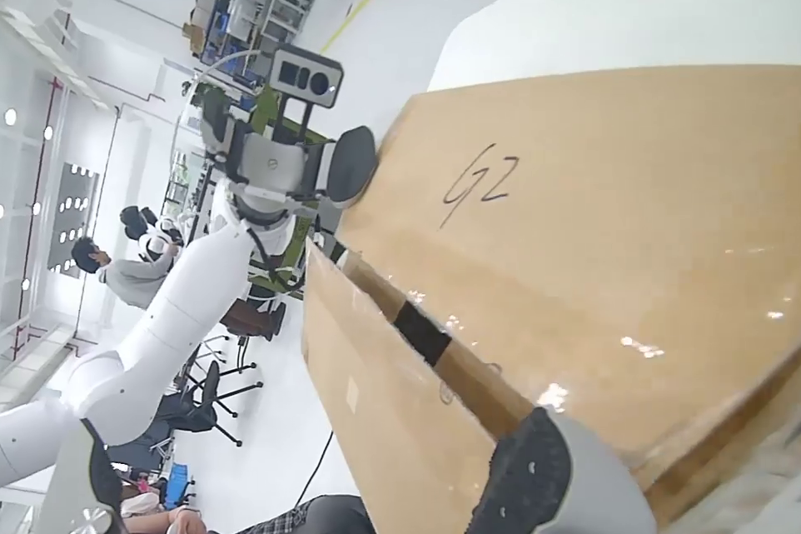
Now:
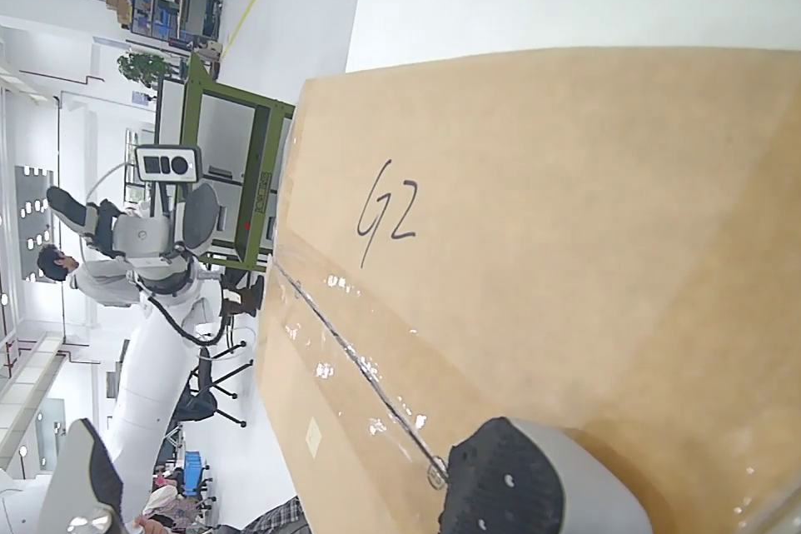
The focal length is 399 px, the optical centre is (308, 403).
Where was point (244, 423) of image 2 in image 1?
[240, 442]
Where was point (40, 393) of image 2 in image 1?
[40, 381]
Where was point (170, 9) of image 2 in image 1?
[240, 47]
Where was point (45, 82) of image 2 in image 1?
[109, 91]
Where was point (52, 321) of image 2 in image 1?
[67, 314]
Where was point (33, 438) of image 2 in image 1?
hidden
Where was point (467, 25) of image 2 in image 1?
hidden
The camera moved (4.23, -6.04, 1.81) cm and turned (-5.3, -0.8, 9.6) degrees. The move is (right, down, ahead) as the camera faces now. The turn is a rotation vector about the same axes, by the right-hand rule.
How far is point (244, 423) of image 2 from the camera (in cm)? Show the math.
Match in image 1: (240, 442)
Lens distortion: small
With the camera's turn undone = (240, 442) rotated by (5.3, 0.8, -9.6) degrees = (250, 415)
Shift in y = 415 - 423 = -8 px, too small to triangulate
Estimated depth ≈ 354.7 cm
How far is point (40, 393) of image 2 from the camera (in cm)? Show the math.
Match in image 1: (40, 381)
Lens distortion: small
With the camera's turn undone = (40, 381) rotated by (5.3, 0.8, -9.6) degrees = (44, 389)
Shift in x = 44 - 40 = 4 px, too small to triangulate
Estimated depth ≈ 582.8 cm
